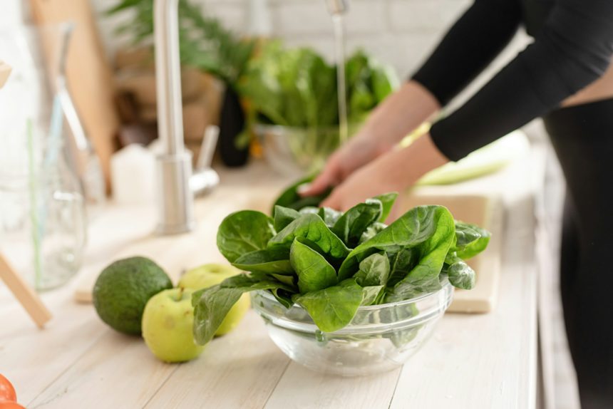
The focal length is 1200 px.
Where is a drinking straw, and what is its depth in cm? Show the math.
Location: (34, 205)
Endpoints: (28, 118), (38, 286)
Size in the image = sqrt((38 - 28)**2 + (286 - 118)**2) = 168 px
Real size ~ 18.8 cm
Depth = focal length * real size / size in the image = 1200 * 18.8 / 168 = 134.3 cm
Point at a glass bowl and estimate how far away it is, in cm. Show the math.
Location: (358, 337)
Endpoints: (271, 338), (434, 327)
Size in the image = sqrt((434 - 271)**2 + (338 - 327)**2) = 163 px
Real size ~ 14.9 cm
Depth = focal length * real size / size in the image = 1200 * 14.9 / 163 = 109.7 cm
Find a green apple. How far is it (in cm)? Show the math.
Location: (170, 325)
Endpoints: (165, 290), (175, 361)
Size in the image = sqrt((175 - 165)**2 + (361 - 290)**2) = 72 px
Real size ~ 6.9 cm
Depth = focal length * real size / size in the image = 1200 * 6.9 / 72 = 115.0 cm
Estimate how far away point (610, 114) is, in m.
1.330
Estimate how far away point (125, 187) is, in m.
1.758
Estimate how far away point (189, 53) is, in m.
1.899
